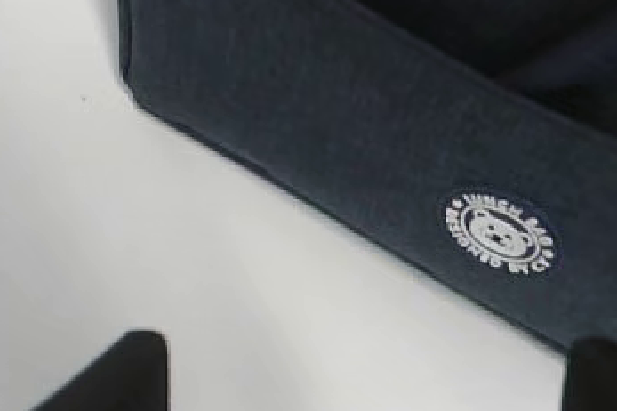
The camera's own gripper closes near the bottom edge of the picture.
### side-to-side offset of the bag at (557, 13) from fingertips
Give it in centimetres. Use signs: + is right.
+4.5

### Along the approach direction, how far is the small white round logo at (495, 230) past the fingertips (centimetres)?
13.6

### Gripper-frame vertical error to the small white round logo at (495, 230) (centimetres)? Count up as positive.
-4.3

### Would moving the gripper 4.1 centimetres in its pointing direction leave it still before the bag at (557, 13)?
yes

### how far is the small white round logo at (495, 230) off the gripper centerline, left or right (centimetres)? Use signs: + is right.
+4.0

